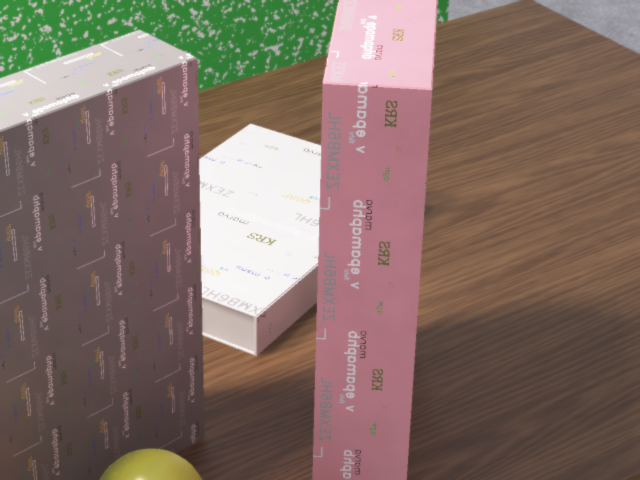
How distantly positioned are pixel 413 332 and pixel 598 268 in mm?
388

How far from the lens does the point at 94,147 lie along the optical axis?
872 millimetres

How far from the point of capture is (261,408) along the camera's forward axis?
3.511ft

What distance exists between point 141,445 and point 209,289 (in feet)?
0.536

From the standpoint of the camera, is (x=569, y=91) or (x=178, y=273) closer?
(x=178, y=273)

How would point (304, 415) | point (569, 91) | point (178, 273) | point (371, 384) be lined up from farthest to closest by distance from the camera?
point (569, 91), point (304, 415), point (178, 273), point (371, 384)

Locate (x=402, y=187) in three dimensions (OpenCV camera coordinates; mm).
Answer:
(42, -27, 829)

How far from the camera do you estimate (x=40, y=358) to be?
0.907 metres

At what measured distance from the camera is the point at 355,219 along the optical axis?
841 mm

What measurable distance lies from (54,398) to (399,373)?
0.659 ft

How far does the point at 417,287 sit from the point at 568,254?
408mm

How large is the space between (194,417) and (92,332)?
0.125 meters

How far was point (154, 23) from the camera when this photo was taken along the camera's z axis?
62.19 inches

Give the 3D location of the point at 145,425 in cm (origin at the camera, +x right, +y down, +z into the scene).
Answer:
(-10.8, 11.4, 99.5)

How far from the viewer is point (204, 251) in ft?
3.848

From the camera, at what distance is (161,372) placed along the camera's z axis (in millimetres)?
986

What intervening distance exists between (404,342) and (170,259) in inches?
6.24

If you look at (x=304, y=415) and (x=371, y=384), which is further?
(x=304, y=415)

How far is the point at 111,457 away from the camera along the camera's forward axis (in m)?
0.984

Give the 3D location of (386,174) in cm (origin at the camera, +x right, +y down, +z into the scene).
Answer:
(3.4, -3.4, 82.6)

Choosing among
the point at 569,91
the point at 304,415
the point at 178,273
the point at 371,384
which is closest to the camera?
the point at 371,384

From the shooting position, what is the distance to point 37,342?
0.900 metres
